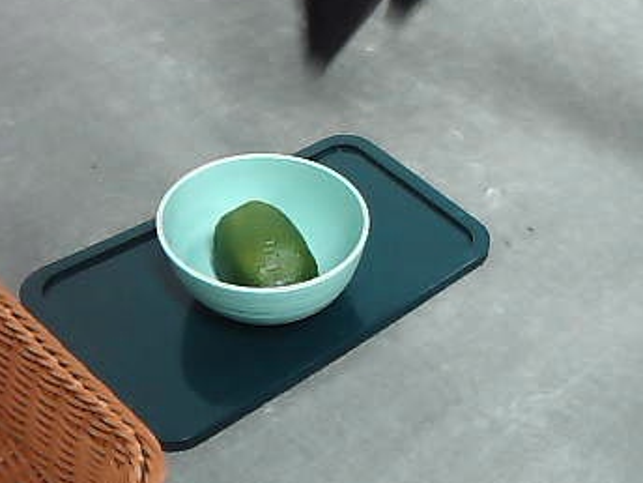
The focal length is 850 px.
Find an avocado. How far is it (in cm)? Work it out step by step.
Position in the image: (264, 248)
Endpoints: (214, 244), (307, 244)
Span in the image = 307 - 214 = 93 px
Actual span: about 5.6 cm
Distance = focal length * actual span / span in the image = 850 * 5.6 / 93 = 51.2 cm
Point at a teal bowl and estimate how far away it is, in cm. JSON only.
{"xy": [193, 248], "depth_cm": 51.8}
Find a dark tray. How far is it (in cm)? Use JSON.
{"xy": [414, 244], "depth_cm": 57.5}
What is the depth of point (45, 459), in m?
0.424
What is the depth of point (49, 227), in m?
0.555
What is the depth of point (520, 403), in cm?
49.8
